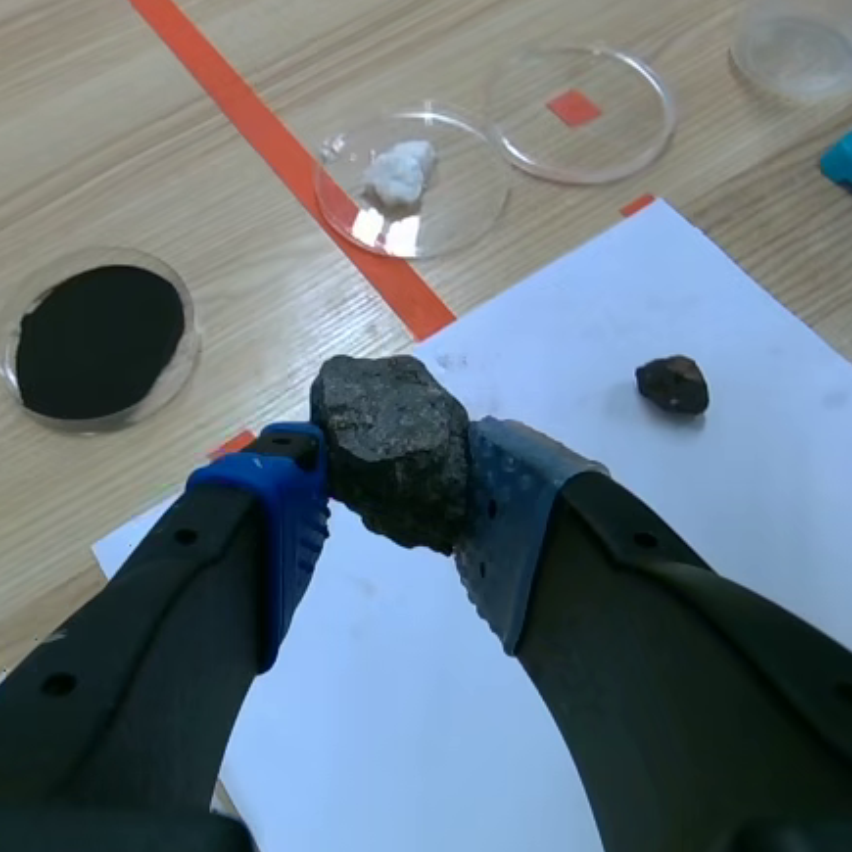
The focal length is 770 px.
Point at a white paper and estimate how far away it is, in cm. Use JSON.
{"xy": [400, 774], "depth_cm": 25.5}
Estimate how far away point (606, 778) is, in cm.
10.2
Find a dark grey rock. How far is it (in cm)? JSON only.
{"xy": [400, 461], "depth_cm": 13.1}
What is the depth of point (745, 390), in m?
0.31
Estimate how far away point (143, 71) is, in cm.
40.4
